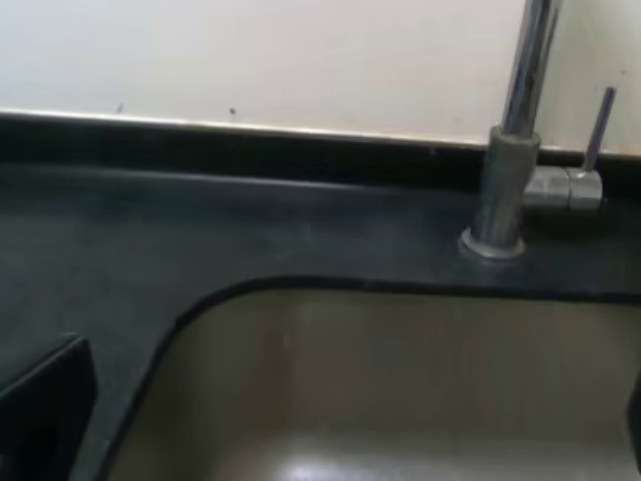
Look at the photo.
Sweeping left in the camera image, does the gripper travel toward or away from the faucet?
Away from
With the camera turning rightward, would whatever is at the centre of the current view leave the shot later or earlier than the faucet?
Earlier
